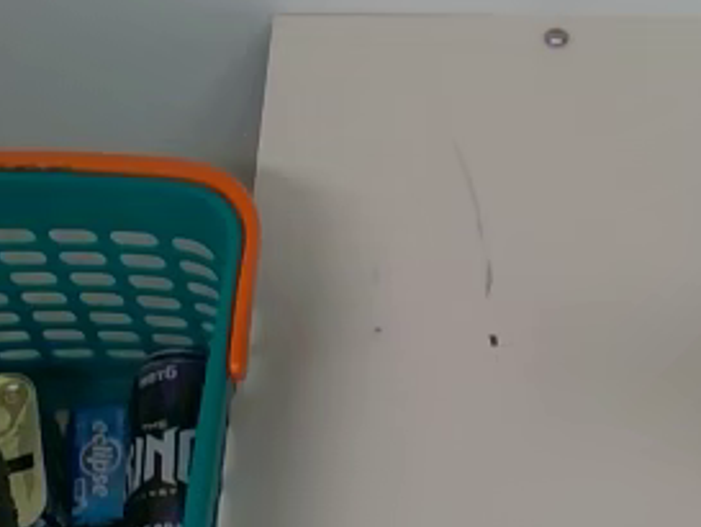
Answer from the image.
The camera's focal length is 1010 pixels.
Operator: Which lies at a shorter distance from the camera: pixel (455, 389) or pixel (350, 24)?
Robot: pixel (455, 389)
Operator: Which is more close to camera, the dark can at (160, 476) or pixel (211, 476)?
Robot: pixel (211, 476)
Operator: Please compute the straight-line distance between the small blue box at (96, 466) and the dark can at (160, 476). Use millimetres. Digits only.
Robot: 68
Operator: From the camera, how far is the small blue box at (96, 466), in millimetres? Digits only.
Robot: 604
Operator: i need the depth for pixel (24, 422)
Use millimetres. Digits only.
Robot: 597
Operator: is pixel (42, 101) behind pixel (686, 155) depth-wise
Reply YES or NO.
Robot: YES
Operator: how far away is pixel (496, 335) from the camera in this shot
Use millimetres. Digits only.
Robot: 499
